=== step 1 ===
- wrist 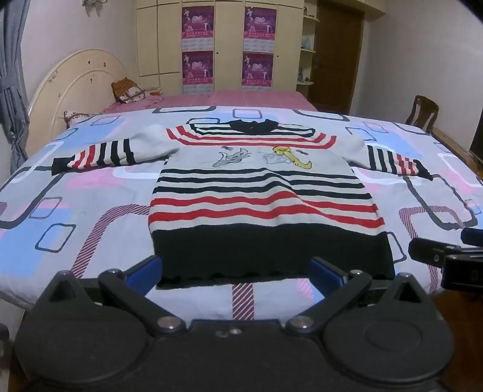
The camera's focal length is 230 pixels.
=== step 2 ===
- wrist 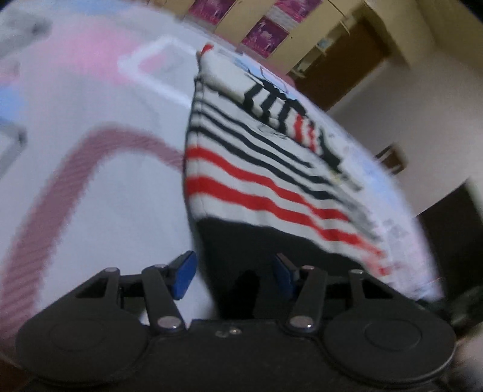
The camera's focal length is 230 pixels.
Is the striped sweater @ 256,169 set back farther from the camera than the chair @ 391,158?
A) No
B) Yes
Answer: A) No
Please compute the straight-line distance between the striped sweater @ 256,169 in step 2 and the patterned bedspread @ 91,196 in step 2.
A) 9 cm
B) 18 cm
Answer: B) 18 cm
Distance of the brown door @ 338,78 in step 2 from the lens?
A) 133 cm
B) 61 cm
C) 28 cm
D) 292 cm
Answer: D) 292 cm
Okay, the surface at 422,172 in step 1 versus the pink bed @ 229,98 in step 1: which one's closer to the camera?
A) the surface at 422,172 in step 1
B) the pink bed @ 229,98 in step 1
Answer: A) the surface at 422,172 in step 1
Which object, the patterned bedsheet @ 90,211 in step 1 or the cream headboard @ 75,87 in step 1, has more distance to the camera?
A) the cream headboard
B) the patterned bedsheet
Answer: A) the cream headboard
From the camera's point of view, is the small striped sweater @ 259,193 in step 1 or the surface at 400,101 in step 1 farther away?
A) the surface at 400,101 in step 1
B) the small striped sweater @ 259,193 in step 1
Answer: A) the surface at 400,101 in step 1
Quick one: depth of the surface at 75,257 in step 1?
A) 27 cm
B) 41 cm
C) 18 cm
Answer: A) 27 cm
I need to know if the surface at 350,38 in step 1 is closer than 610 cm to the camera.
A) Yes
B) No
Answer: A) Yes
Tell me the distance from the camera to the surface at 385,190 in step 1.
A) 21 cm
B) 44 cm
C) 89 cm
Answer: B) 44 cm
